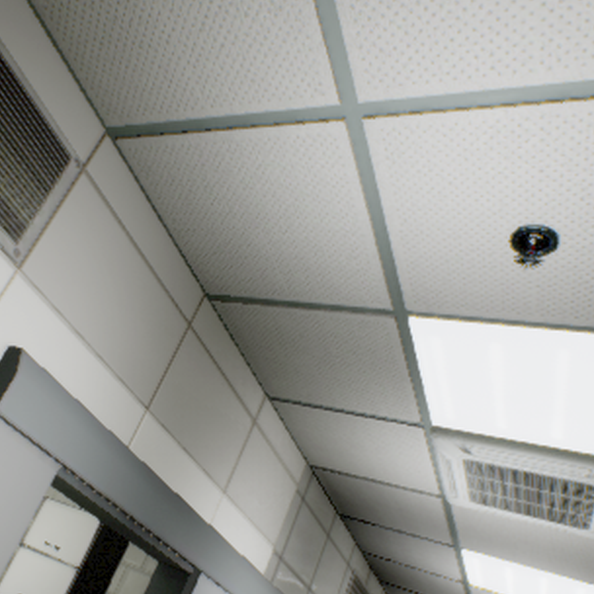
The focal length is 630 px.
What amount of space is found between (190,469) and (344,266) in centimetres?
140

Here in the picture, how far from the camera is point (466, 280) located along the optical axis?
2508 millimetres

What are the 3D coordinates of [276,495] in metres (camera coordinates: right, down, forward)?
(-0.15, 1.40, 4.24)

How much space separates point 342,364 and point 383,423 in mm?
594

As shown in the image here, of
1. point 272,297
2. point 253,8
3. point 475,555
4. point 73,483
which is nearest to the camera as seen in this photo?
point 253,8

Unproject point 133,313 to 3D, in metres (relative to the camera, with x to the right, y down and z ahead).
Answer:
(-0.73, 0.08, 2.72)

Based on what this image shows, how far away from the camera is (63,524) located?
414 cm

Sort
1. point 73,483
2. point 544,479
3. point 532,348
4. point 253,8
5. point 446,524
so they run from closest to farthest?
point 253,8
point 73,483
point 532,348
point 544,479
point 446,524

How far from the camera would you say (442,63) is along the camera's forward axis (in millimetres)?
1877

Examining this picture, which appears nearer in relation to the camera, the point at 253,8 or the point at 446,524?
the point at 253,8

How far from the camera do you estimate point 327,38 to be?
1930mm

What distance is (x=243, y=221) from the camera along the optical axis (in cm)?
265

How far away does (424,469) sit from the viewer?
399cm

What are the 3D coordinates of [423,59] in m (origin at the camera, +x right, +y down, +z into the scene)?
(0.31, -0.61, 1.88)

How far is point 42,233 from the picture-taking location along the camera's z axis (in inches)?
87.5

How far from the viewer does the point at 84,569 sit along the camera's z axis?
394cm

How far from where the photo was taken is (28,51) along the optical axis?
215cm

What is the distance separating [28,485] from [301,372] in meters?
1.76

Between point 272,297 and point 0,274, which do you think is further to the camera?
point 272,297

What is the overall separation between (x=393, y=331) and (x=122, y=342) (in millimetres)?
1207

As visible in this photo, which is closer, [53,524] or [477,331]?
[477,331]

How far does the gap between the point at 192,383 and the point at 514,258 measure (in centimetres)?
162

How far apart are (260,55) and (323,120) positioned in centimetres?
28
